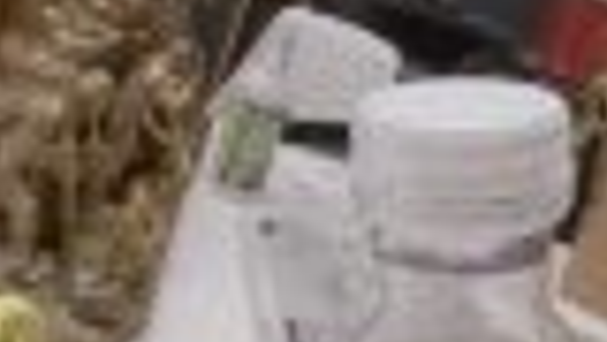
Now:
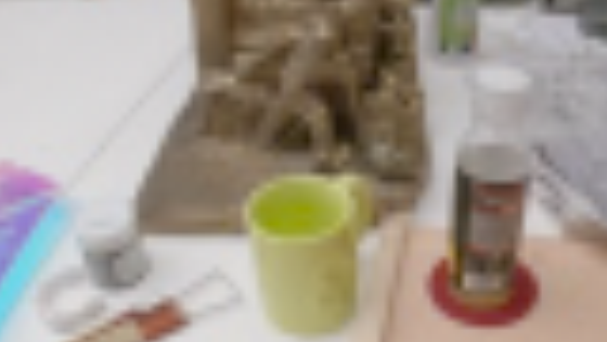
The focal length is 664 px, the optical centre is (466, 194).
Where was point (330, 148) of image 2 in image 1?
[27, 255]
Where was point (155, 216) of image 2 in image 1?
out of view
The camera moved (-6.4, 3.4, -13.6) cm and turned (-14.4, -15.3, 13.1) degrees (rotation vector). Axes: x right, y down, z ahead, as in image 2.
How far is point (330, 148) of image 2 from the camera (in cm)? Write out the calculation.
In image 1: (27, 255)
Lens distortion: too large to triangulate
Depth by eye: about 59.6 cm
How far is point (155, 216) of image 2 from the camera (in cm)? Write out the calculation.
In image 1: out of view, so can't triangulate
Depth by eye: about 54.9 cm
